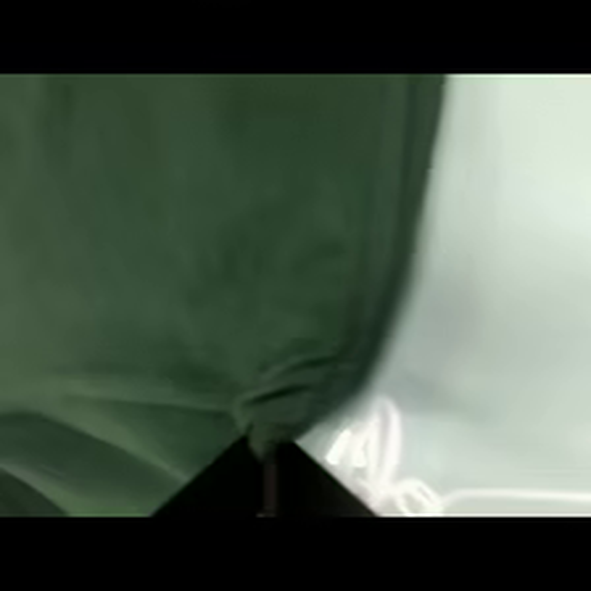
What's nearer the camera in this picture, the surface at (x=536, y=436) or the surface at (x=518, y=241)? Answer in a sentence.
The closer one is the surface at (x=518, y=241).

The surface at (x=481, y=286) is how far from the surface at (x=550, y=151) (mm)? Answer in a sentence.
That's roughly 31 millimeters.

Between the surface at (x=518, y=241) and the surface at (x=476, y=183), how far is it (mm)? Tell me briefly.
roughly 14 millimeters

Let me know the depth of the surface at (x=481, y=286). Give it in mm. Tell me briefly.
130 millimeters.

Would the surface at (x=568, y=294) be farther from the viewpoint than the surface at (x=370, y=381)?
no

